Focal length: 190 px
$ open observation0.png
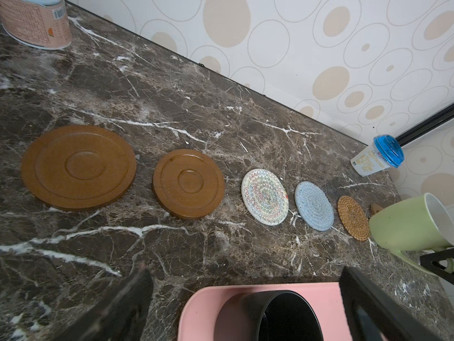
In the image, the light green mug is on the right.
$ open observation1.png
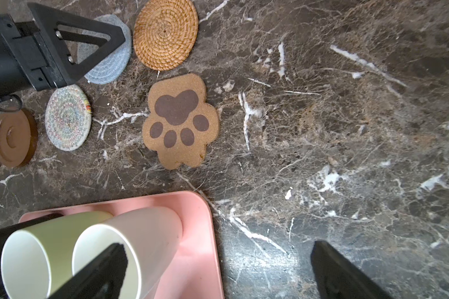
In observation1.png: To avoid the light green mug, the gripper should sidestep right.
